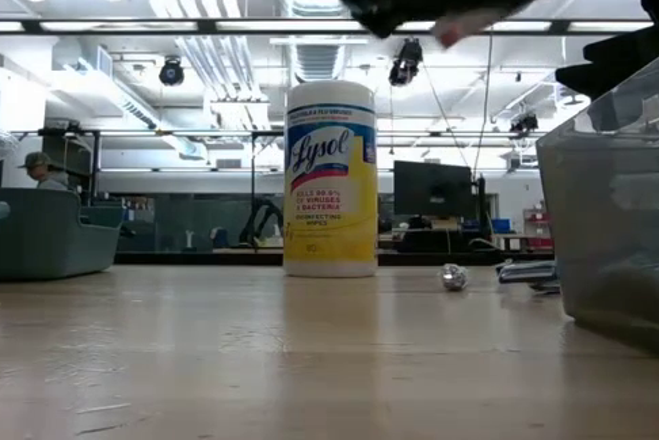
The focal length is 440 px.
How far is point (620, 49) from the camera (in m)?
0.339
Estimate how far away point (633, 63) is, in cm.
33.5
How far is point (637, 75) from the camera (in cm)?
39.6
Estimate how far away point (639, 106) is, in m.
0.419
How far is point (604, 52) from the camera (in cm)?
34.2
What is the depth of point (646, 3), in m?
0.399
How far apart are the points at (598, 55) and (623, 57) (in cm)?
1.6
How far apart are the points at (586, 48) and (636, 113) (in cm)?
12.3
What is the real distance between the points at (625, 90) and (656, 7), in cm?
7.7
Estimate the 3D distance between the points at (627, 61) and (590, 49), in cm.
2.7
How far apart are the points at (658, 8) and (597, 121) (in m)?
0.109
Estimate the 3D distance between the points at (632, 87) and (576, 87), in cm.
5.7
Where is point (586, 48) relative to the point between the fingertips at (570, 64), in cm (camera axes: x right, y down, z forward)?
-0.1, -0.6, -2.3
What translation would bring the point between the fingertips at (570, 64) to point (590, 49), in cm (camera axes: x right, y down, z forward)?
0.2, -0.5, -2.4
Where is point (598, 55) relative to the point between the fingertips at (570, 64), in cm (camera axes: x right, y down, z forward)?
0.6, 0.0, -2.6
